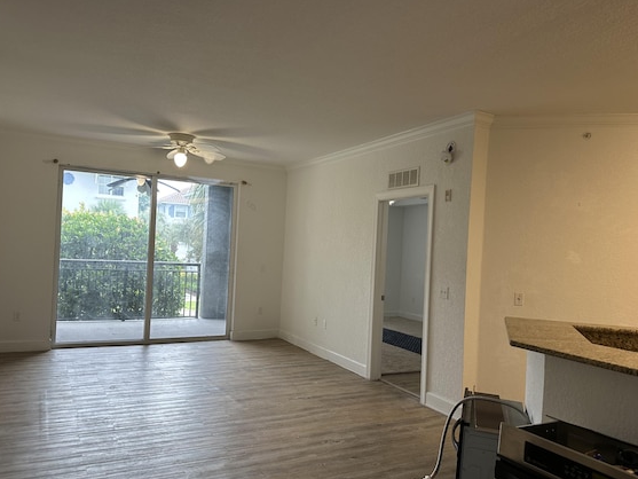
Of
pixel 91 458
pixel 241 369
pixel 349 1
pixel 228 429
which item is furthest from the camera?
pixel 241 369

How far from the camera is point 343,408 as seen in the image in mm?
4171

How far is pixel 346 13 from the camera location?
2.33m

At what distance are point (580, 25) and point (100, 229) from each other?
19.0 feet

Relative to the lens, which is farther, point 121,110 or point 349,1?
point 121,110

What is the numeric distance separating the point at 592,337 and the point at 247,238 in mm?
5220

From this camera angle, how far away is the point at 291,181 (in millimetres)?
7183

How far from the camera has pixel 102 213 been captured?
6226 millimetres

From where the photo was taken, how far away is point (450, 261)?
4.09 m

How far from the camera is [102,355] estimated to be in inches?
224

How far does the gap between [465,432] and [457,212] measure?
2142 millimetres

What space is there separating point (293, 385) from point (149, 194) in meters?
3.39

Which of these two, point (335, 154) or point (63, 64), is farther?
point (335, 154)

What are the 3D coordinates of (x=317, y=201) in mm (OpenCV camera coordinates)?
(-12, -524, 6411)

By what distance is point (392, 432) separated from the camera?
3.66 m

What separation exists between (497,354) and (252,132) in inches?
129

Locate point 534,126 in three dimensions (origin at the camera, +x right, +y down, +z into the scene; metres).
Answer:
(1.84, -0.96, 3.94)

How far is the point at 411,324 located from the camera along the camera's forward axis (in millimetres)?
9076

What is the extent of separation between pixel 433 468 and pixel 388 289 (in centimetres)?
693

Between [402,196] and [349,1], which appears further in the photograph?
[402,196]

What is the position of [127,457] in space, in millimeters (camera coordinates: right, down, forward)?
(-1241, 1419, 3075)

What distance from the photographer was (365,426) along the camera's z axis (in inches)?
148

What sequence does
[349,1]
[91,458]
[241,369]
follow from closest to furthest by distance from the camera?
[349,1], [91,458], [241,369]
